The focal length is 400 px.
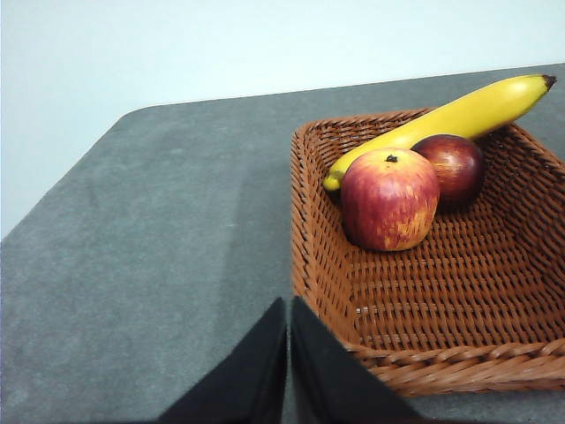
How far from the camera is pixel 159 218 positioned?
0.39m

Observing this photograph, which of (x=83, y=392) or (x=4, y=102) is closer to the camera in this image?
(x=83, y=392)

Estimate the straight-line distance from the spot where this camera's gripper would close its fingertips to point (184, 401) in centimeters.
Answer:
5.5

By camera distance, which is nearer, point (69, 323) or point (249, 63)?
point (69, 323)

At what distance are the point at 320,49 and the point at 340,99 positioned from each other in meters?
0.09

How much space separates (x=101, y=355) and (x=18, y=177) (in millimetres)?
650

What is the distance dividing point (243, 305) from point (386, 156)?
14.6cm

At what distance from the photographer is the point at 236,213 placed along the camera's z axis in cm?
38.4

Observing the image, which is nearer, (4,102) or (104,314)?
(104,314)

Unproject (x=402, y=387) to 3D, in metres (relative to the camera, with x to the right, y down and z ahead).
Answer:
(0.047, 0.072, 0.166)

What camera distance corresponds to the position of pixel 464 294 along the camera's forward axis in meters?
0.26

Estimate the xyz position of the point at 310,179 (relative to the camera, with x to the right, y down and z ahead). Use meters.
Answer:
(0.016, -0.025, 0.308)

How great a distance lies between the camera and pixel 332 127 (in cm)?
39.1

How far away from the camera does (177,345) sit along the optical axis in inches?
10.20

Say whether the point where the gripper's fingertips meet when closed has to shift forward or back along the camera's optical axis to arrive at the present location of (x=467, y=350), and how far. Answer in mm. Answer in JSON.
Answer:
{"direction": "forward", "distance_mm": 46}

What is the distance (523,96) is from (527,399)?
22.9cm

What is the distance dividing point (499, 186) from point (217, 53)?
49.0 centimetres

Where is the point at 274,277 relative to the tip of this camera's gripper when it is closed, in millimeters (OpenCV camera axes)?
(-12, 20, 180)

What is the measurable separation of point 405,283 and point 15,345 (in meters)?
0.27

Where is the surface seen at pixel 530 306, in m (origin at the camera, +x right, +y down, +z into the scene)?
(0.149, 0.058, 0.249)

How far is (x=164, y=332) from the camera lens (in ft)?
0.88

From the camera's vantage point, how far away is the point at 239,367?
82 millimetres

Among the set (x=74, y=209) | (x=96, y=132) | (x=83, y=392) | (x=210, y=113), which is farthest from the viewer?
(x=96, y=132)

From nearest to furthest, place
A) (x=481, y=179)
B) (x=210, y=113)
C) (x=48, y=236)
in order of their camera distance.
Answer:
(x=481, y=179), (x=48, y=236), (x=210, y=113)

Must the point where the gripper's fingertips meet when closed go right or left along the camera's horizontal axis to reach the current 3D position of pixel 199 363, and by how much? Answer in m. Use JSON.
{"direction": "left", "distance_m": 0.056}

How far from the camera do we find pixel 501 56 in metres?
0.67

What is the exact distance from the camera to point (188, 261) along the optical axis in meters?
0.33
